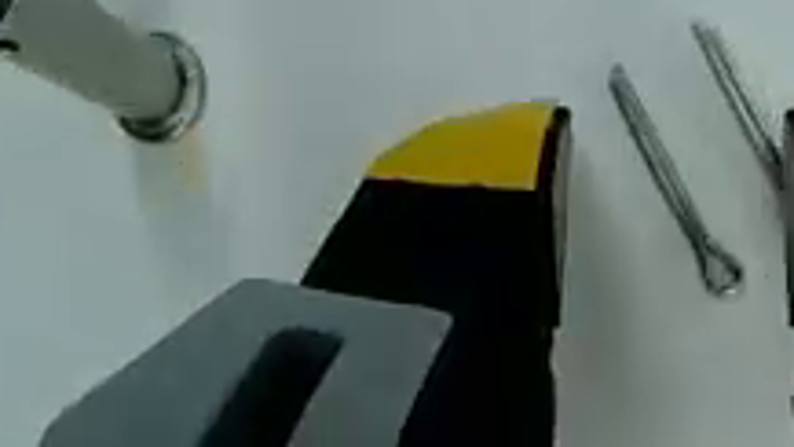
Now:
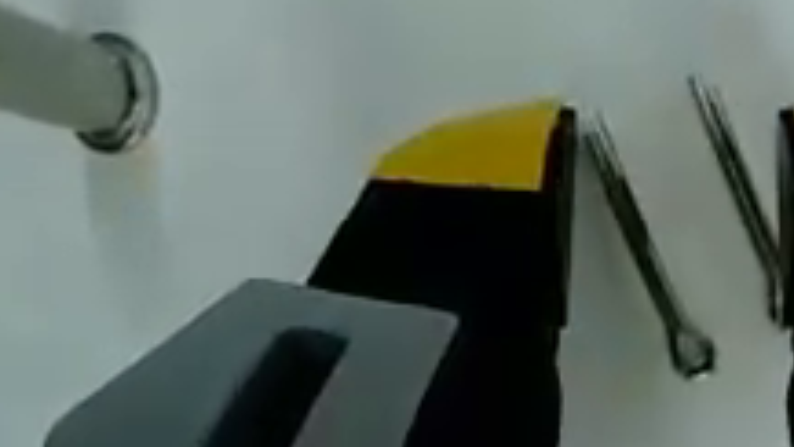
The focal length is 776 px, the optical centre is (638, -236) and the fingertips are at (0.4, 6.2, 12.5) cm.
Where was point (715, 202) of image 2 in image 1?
[729, 134]
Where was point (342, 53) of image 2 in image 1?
[378, 41]
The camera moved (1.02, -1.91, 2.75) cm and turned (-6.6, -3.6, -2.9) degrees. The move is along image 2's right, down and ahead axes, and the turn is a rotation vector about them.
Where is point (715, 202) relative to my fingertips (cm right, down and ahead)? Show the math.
Match in image 1: (729, 134)
Lens distortion: too large to triangulate
Depth by eye ≈ 12.6 cm
Right of the camera ≈ 1.4 cm
Down from the camera ≈ 8.0 cm
From the fingertips = (right, down, depth) - fingertips = (1.4, 8.0, 12.6) - (0.4, 6.2, 12.5) = (1.0, 1.8, 0.1) cm
If I closed now, would that point be between the fingertips? no
